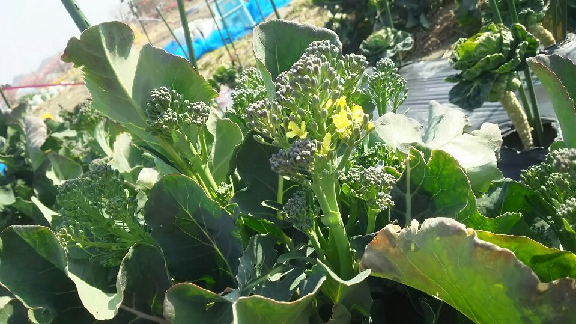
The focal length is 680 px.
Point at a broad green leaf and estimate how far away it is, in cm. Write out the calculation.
Location: (130, 76)
Opposite edges: (68, 44), (207, 101)
Apparent span = √((207 − 68)² + (101 − 44)²) = 150 px
Physical span ≈ 17.4 cm
Depth = focal length × physical span / apparent span = 680 × 17.4 / 150 = 78.9 cm
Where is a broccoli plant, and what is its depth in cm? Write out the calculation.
Location: (317, 129)
Opposite edges: (310, 44), (344, 277)
Apparent span = √((344 − 310)² + (277 − 44)²) = 235 px
Physical span ≈ 24.1 cm
Depth = focal length × physical span / apparent span = 680 × 24.1 / 235 = 69.7 cm
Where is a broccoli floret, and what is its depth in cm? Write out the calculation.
Location: (100, 215)
Opposite edges: (77, 178), (124, 255)
Apparent span = √((124 − 77)² + (255 − 178)²) = 90 px
Physical span ≈ 10.3 cm
Depth = focal length × physical span / apparent span = 680 × 10.3 / 90 = 77.8 cm
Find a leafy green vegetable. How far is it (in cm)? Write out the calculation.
Location: (386, 44)
Opposite edges: (360, 50), (412, 38)
Apparent span = √((412 − 360)² + (50 − 38)²) = 53 px
Physical span ≈ 21.8 cm
Depth = focal length × physical span / apparent span = 680 × 21.8 / 53 = 279.7 cm
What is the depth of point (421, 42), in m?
3.529
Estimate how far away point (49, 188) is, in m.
1.233
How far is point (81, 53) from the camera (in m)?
0.765
